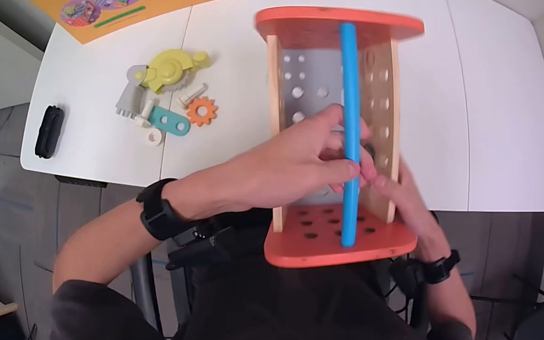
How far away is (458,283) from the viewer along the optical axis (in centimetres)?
33.5

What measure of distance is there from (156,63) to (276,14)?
325 mm

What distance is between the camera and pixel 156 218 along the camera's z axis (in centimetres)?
23.0

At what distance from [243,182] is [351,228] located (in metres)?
0.133

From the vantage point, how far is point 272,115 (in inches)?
11.89

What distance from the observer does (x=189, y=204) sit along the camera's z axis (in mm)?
225

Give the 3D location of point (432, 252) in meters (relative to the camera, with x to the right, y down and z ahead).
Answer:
(0.227, 0.117, 0.342)

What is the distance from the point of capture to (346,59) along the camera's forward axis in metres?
0.247

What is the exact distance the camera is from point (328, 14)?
0.217 m

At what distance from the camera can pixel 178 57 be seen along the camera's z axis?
0.462m

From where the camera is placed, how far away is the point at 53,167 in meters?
0.488

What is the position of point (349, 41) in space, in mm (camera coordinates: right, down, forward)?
(73, -121, 242)

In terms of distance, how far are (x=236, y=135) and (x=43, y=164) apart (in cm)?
45.5

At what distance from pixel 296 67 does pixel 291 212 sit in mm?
201

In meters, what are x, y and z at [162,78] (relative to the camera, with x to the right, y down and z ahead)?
(-0.197, -0.164, 0.468)

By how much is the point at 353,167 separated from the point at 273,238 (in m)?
0.127

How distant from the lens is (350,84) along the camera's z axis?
0.821ft

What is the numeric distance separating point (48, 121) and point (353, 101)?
2.021 feet
